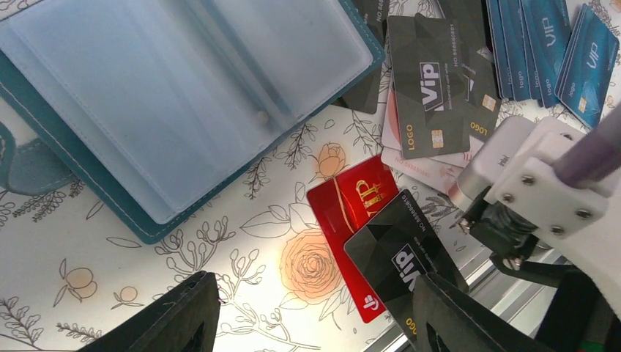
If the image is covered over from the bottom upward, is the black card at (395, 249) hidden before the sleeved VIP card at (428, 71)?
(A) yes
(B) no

(A) yes

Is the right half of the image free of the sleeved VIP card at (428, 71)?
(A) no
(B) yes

(A) no

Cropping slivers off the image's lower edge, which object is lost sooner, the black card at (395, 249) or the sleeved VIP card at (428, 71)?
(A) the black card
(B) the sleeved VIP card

(A) the black card

